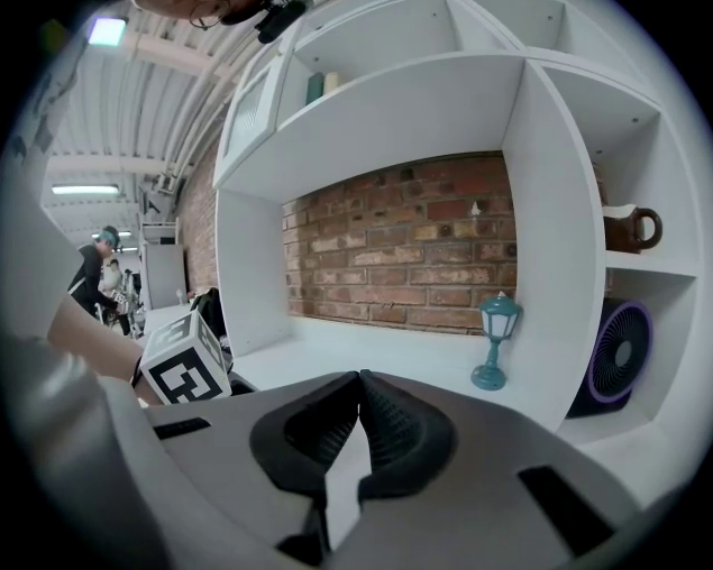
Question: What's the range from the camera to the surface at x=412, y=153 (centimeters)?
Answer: 33.8 centimeters.

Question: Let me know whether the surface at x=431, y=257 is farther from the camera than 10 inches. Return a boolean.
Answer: True

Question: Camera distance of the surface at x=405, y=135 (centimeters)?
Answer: 27.7 centimeters.

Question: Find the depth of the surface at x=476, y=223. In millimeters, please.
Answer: 385 millimeters.

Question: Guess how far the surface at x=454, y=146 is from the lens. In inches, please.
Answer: 11.5 inches.

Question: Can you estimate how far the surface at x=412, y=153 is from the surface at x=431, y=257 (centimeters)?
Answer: 27.7 centimeters.

